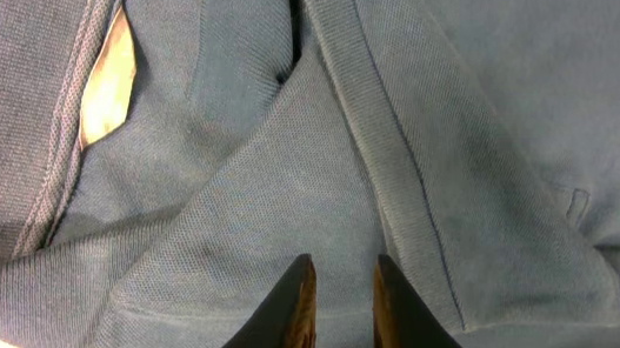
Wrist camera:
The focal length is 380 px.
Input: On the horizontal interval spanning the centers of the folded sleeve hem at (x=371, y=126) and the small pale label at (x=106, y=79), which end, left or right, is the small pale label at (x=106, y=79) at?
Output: left
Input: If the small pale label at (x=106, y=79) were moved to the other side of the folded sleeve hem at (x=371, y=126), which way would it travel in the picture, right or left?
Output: right
